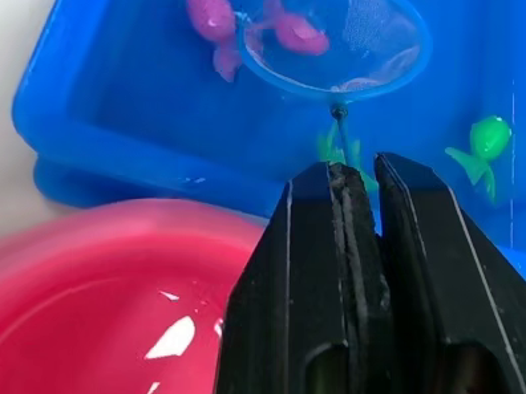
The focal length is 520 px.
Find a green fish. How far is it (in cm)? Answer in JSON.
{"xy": [490, 134], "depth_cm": 22.5}
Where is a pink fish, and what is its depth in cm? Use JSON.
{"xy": [210, 9], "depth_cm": 19.0}
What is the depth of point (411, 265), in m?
0.064
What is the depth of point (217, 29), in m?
0.191
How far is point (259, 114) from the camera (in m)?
0.202
